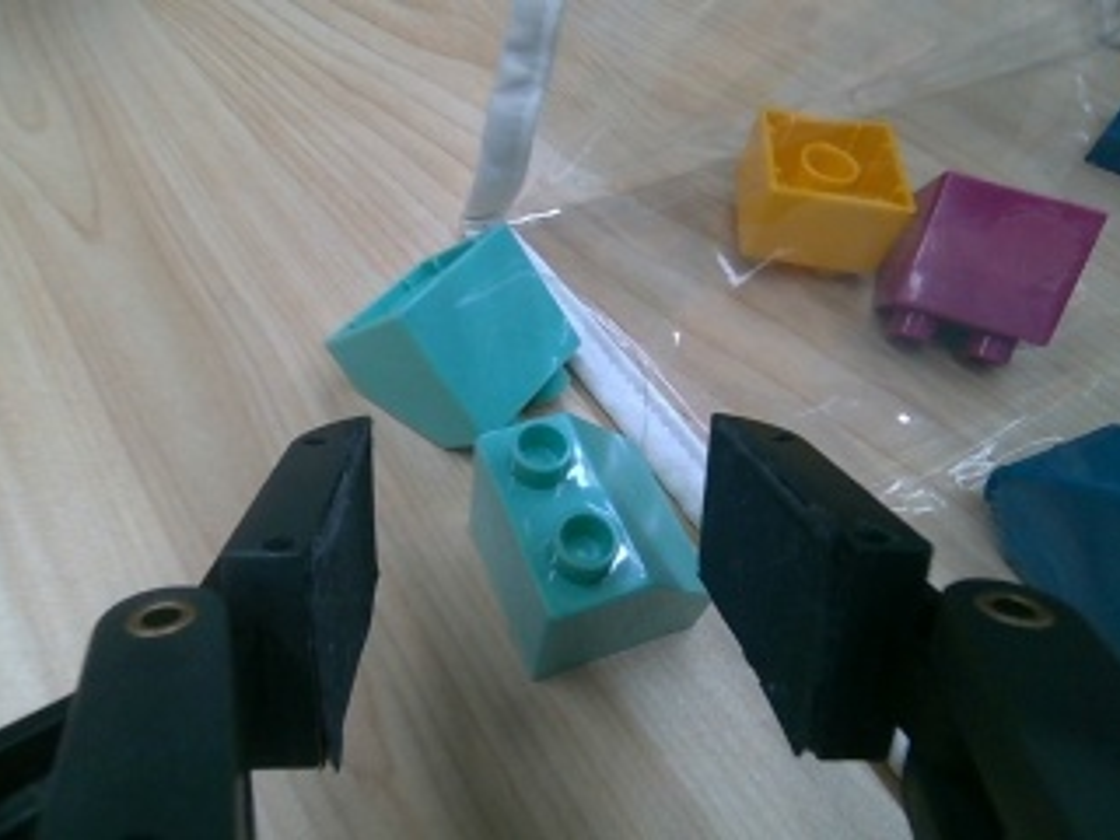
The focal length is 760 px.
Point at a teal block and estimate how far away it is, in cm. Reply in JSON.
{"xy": [586, 544], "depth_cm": 10.8}
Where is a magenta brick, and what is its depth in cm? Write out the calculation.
Position in the image: (981, 271)
Edge pixels: (962, 354), (1008, 185)
Size in pixels = √((1008 - 962)² + (354 - 185)²) = 175 px
Real size ≈ 3.6 cm
Distance = focal length × real size / size in pixels = 760 × 3.6 / 175 = 15.6 cm
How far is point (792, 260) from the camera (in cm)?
17.8
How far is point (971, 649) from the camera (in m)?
0.061
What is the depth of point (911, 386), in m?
0.165
